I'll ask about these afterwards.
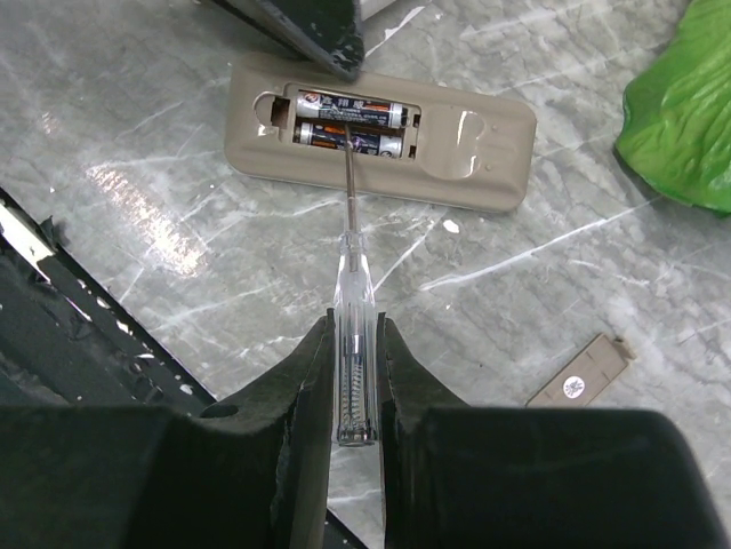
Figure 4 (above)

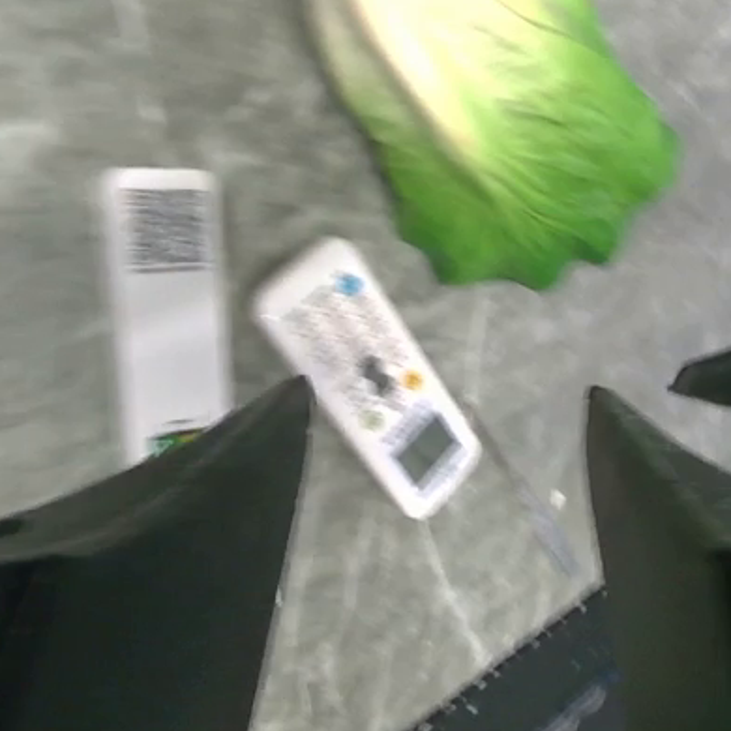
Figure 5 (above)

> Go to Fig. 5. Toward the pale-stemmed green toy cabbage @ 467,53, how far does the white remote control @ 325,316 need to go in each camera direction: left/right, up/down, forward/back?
5.7cm right, 9.1cm up, 3.8cm back.
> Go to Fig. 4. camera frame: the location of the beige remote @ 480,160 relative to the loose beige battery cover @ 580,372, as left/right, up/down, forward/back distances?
5.8cm left, 9.8cm up, 3.0cm back.
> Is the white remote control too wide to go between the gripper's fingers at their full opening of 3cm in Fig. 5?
Yes.
